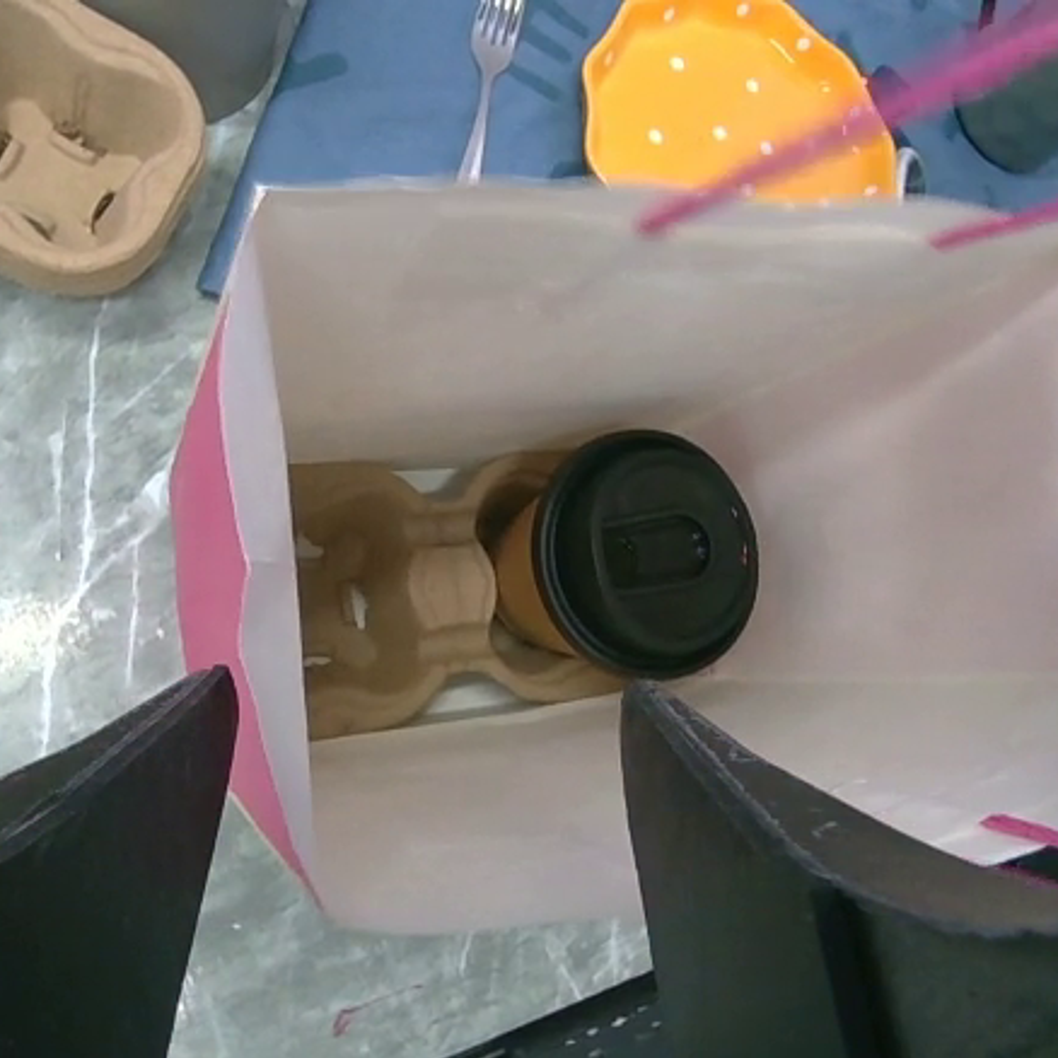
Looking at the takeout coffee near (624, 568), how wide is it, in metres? 0.088
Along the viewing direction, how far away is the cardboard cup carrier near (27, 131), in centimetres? 38.4
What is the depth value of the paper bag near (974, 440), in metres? 0.268
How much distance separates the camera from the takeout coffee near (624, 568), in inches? 12.8
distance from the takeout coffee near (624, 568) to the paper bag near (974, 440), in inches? 4.4
